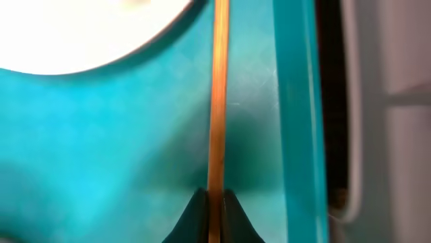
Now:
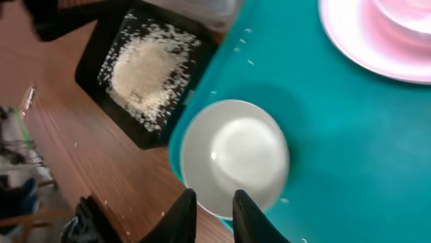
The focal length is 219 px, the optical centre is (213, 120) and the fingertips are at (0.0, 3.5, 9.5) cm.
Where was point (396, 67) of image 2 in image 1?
[72, 49]
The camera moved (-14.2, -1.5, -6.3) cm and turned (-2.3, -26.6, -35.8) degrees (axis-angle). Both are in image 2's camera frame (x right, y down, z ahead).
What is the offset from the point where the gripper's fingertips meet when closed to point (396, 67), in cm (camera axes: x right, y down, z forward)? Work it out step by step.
Same point in image 1: (72, 49)
Lens distortion: small
Corrected for the turn = (72, 49) rotated by (2.3, 26.6, 35.8) degrees = (243, 15)
Shift in x = 243 - 396 = -153 px
Pixels from centre = 243 - 213 = 30 px
Depth = (focal length * move right - pixels from centre * move ahead) / shift = (219 * (-14.2) - 30 * (-6.3)) / (-153) = (-3109.8 - (-189)) / (-153) = -2920.8 / (-153) = 19.1 cm
Right of the camera ≈ 16.2 cm
Down from the camera ≈ -4.7 cm
From the fingertips = (right, down, depth) - fingertips = (16.2, -4.7, 19.1) - (0.0, 3.5, 9.5) = (16.2, -8.2, 9.6) cm
Between the fingers? no
